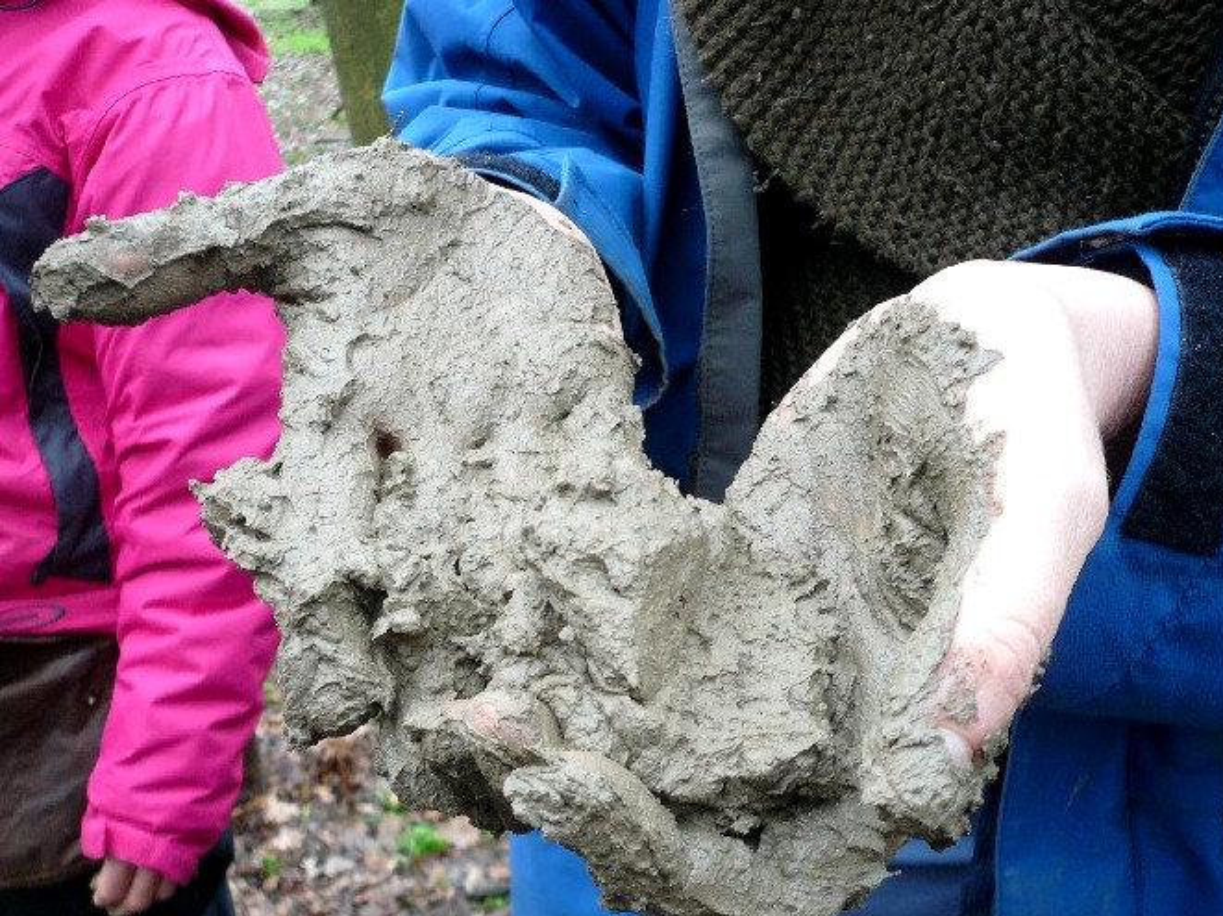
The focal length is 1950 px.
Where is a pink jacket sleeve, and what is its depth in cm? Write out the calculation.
Pixel: (152, 459)
Edges: (174, 876), (180, 76)
Size in the image = sqrt((180 - 174)^2 + (876 - 76)^2) = 800 px
Physical size ≈ 38.3 cm
Depth = focal length * physical size / size in the image = 1950 * 38.3 / 800 = 93.4 cm
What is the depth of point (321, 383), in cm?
71.2
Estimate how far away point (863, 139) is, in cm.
76.3
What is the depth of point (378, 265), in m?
0.749
